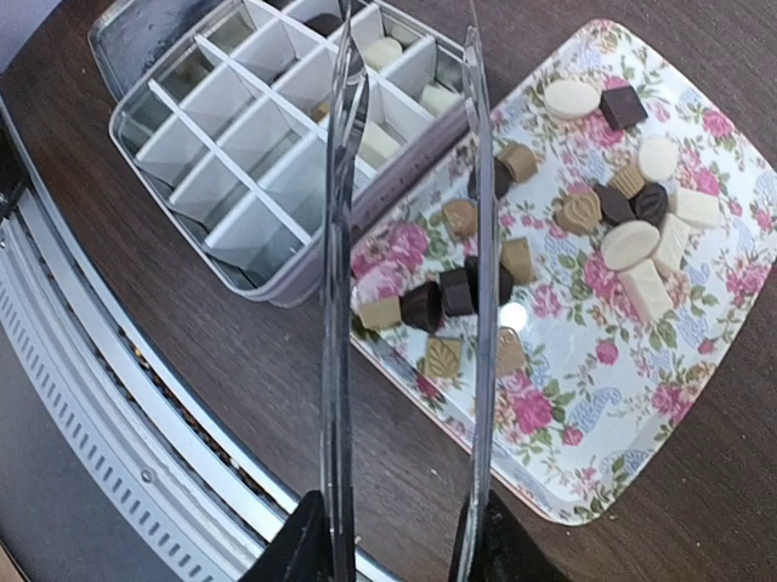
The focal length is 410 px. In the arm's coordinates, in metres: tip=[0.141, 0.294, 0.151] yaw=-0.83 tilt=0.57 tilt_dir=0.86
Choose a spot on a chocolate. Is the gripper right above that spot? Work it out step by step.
Chocolate: pixel (631, 243)
Where the gripper would land: (420, 417)
Error right in the image ≈ 0.127 m
Error up in the image ≈ 0.095 m
Image right, in the arm's axes = (cos(yaw), sin(yaw)) = (cos(-0.83), sin(-0.83)) = (0.675, -0.738)
Image up, in the arm's axes = (-sin(yaw), cos(yaw)) = (0.738, 0.675)
Move = error right * image right + error up * image up = 0.127 * (0.675, -0.738) + 0.095 * (0.738, 0.675) = (0.156, -0.030) m
Goal = tip + move = (0.141, 0.294) + (0.156, -0.030) = (0.297, 0.264) m
Distance to move = sqrt(0.156^2 + (-0.030)^2) = 0.159 m
Lined up (within 0.02 m)? 0.159 >= 0.02, so no
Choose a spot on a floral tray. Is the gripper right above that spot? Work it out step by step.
Floral tray: pixel (716, 315)
Where the gripper would land: (420, 417)
Error right in the image ≈ 0.203 m
Error up in the image ≈ 0.050 m
Image right, in the arm's axes = (cos(yaw), sin(yaw)) = (cos(-0.83), sin(-0.83)) = (0.675, -0.738)
Image up, in the arm's axes = (-sin(yaw), cos(yaw)) = (0.738, 0.675)
Move = error right * image right + error up * image up = 0.203 * (0.675, -0.738) + 0.050 * (0.738, 0.675) = (0.174, -0.116) m
Goal = tip + move = (0.141, 0.294) + (0.174, -0.116) = (0.315, 0.178) m
Distance to move = sqrt(0.174^2 + (-0.116)^2) = 0.209 m
Lined up (within 0.02 m)? 0.209 >= 0.02, so no
